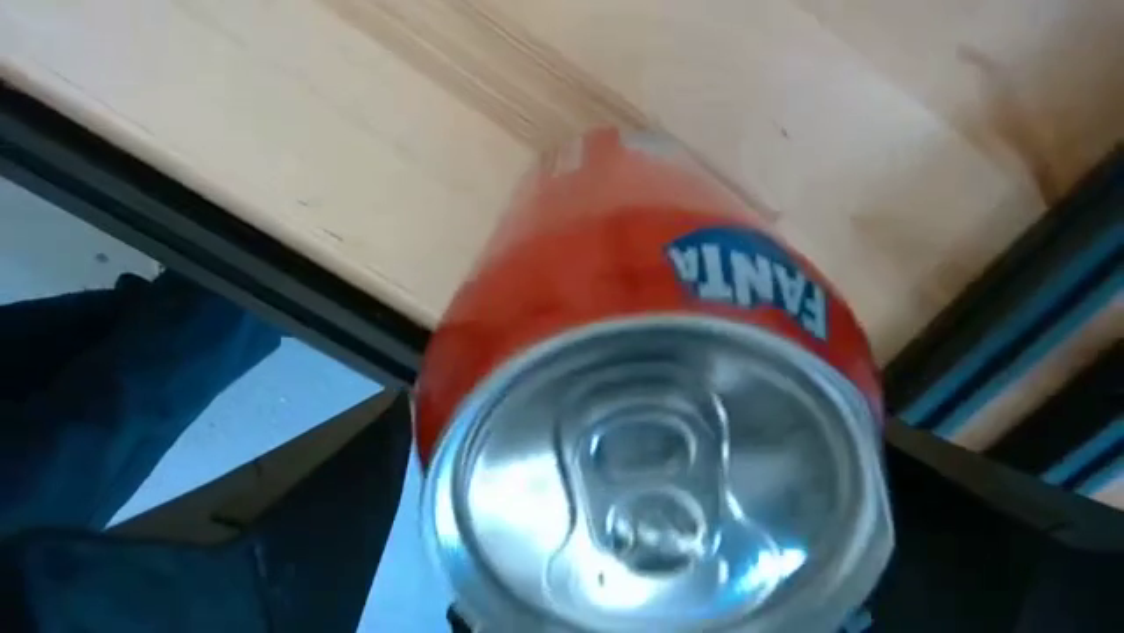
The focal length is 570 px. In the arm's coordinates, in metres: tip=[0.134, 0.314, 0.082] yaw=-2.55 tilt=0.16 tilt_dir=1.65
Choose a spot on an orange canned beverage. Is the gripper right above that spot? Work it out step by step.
Orange canned beverage: pixel (650, 405)
Where the gripper would land: (616, 416)
Gap right in the picture ~ 0.003 m
Gap up in the picture ~ 0.026 m
Picture right, in the arm's axes = (cos(yaw), sin(yaw)) = (cos(-2.55), sin(-2.55)) = (-0.830, -0.558)
Picture up, in the arm's axes = (-sin(yaw), cos(yaw)) = (0.558, -0.830)
Move = gap right * picture right + gap up * picture up = 0.003 * (-0.830, -0.558) + 0.026 * (0.558, -0.830) = (0.012, -0.023) m
Goal = tip + move = (0.134, 0.314) + (0.012, -0.023) = (0.146, 0.291) m
Distance to move = sqrt(0.012**2 + (-0.023)**2) = 0.026 m
Lined up (within 0.02 m)? 0.026 >= 0.02, so no
